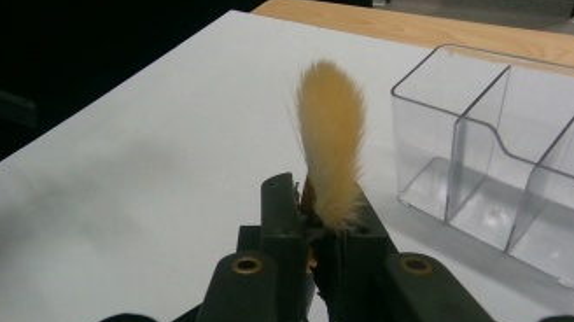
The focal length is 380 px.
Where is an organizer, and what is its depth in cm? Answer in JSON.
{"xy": [520, 128], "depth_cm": 24.6}
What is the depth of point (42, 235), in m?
0.38
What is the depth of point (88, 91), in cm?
100.4
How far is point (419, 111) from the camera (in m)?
0.22
